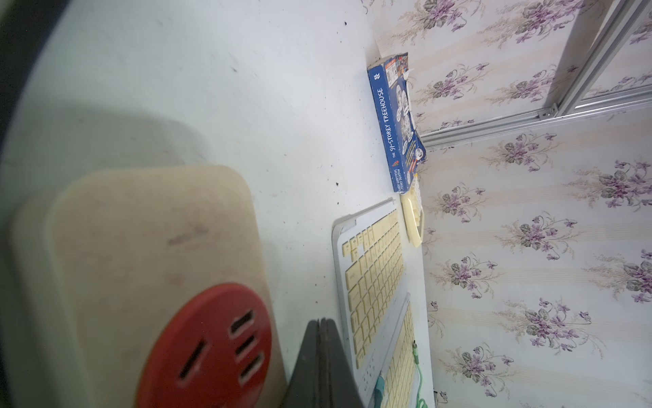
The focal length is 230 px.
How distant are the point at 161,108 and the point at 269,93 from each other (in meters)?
0.065

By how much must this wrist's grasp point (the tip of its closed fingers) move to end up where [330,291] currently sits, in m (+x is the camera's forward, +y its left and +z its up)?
(0.081, -0.006, -0.015)

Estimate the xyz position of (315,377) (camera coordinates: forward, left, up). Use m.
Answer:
(0.066, 0.002, -0.048)

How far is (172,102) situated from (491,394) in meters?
0.912

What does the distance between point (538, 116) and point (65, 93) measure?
95.0cm

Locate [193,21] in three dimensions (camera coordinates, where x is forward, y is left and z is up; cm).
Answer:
(9.6, 5.4, 7.0)

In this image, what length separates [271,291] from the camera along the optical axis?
0.394ft

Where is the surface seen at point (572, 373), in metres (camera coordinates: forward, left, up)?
(0.560, -0.614, -0.396)

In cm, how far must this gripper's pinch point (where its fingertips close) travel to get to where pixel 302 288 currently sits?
5.0

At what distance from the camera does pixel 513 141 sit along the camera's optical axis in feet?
2.323

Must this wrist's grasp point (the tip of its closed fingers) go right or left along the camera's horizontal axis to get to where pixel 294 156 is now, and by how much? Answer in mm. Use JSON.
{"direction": "left", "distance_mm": 18}

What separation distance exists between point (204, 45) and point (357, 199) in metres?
0.183

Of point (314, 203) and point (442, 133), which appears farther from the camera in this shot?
point (442, 133)

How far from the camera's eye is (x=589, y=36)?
1.551 ft

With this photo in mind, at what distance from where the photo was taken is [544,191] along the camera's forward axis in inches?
25.65

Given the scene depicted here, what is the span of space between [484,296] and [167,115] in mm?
843

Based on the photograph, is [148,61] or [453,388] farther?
[453,388]

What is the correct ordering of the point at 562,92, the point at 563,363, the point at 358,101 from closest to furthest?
the point at 358,101
the point at 563,363
the point at 562,92

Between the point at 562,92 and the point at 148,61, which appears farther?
the point at 562,92

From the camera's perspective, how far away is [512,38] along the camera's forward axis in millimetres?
479

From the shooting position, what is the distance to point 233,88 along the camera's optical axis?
0.111 metres

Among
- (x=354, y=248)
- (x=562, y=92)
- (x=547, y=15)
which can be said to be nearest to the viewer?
(x=354, y=248)

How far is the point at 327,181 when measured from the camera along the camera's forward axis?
7.33 inches

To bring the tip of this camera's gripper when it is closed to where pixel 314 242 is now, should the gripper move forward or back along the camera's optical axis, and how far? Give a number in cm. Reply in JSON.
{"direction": "forward", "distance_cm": 6.6}

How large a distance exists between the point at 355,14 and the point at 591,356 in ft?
2.879

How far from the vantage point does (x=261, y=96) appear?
0.419 ft

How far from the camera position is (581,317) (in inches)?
22.47
